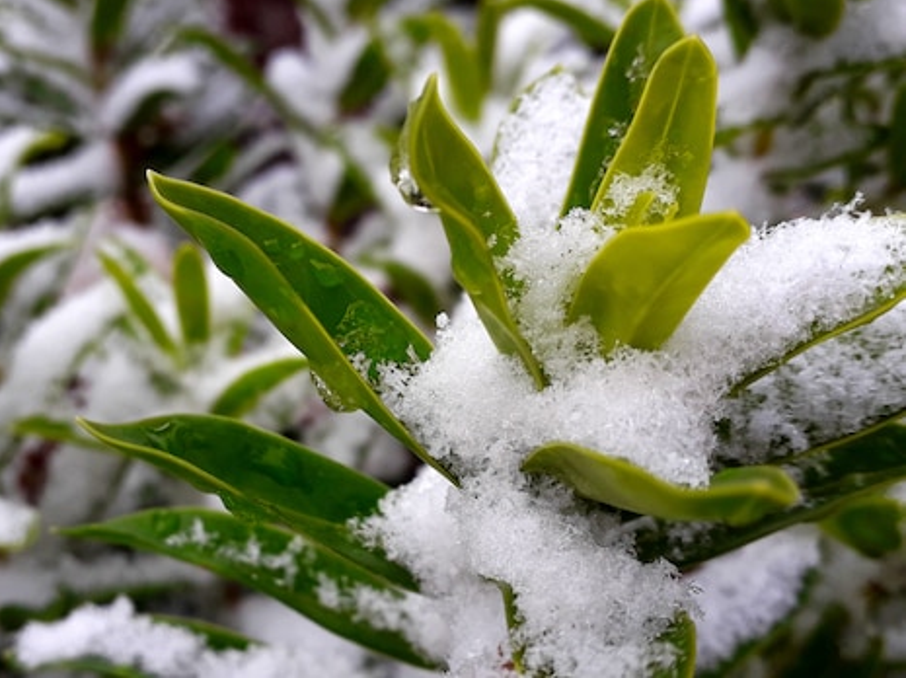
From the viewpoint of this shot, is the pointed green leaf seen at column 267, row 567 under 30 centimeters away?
Yes.

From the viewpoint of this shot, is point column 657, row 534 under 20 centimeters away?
Yes.

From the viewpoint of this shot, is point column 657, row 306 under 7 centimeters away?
No.

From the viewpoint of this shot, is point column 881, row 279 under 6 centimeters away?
No.

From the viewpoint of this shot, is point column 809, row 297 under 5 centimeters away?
No.

